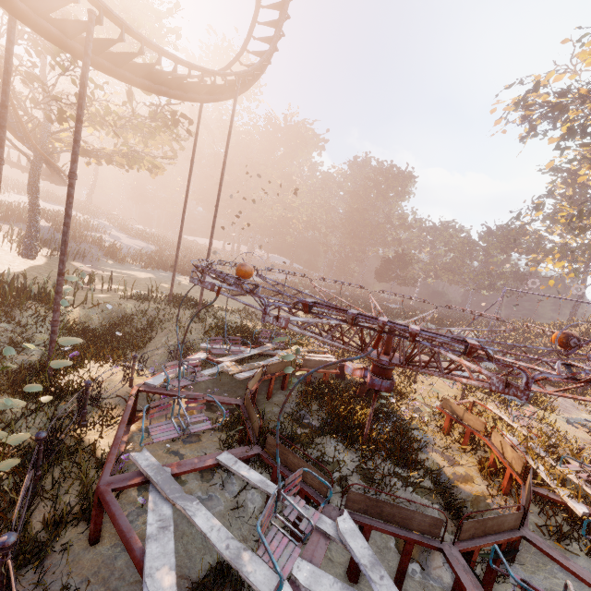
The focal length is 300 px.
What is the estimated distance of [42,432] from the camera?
4984 mm

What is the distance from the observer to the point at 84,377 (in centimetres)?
856

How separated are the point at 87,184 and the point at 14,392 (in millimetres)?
76852

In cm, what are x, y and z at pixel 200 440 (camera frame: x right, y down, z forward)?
(-225, 343, 702)

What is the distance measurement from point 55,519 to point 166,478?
2166 mm

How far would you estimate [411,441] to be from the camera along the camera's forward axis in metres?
8.07

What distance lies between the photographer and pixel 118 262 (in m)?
27.0

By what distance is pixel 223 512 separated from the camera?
17.6 ft

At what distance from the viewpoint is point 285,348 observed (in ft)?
45.4

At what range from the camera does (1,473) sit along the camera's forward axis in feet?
18.1

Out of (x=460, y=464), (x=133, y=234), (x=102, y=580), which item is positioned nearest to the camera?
(x=102, y=580)

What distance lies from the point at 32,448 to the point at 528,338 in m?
41.2

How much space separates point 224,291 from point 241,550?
70.4ft

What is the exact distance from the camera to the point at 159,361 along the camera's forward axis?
1148 centimetres

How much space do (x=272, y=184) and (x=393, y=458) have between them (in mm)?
62814

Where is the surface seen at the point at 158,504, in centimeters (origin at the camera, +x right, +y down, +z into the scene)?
(-193, 294, 415)

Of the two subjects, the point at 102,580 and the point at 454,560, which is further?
the point at 454,560

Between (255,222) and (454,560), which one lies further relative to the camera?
(255,222)

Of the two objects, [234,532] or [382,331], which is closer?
[382,331]

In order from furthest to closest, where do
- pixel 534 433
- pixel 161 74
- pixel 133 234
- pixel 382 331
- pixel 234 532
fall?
pixel 133 234, pixel 161 74, pixel 534 433, pixel 234 532, pixel 382 331

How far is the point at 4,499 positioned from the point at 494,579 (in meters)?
8.10

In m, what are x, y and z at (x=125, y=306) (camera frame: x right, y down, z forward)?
(-8.37, 0.52, 14.52)

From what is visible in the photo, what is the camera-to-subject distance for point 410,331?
276 cm
